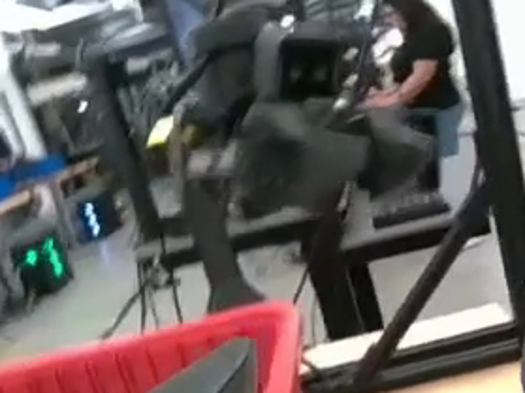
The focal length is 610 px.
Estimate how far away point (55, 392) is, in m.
0.61
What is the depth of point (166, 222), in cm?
132.0
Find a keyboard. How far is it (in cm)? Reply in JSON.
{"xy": [396, 215], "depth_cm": 124.3}
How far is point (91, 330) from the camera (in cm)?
387.2
